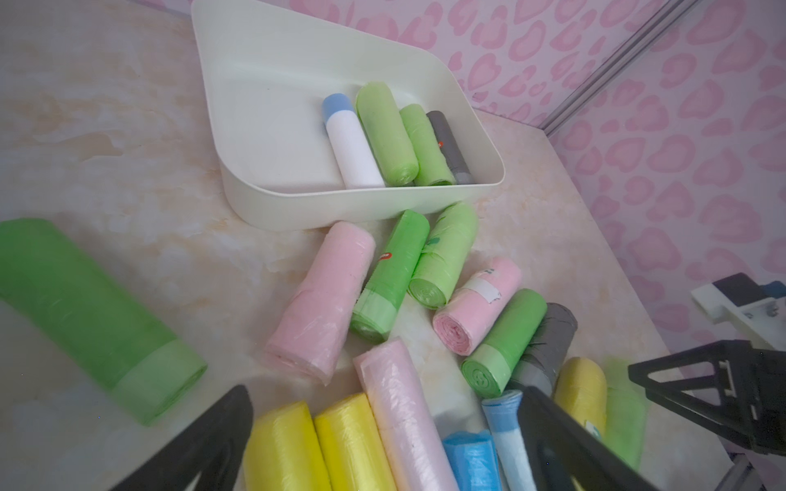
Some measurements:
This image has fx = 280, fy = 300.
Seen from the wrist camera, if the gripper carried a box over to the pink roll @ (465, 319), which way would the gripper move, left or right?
right
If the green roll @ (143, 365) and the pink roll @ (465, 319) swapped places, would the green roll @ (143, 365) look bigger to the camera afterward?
no
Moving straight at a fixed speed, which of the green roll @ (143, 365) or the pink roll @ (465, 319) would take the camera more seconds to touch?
the pink roll
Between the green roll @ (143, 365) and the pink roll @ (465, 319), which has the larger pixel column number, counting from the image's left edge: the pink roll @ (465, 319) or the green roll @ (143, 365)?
the pink roll
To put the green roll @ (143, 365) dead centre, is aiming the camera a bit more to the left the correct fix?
yes
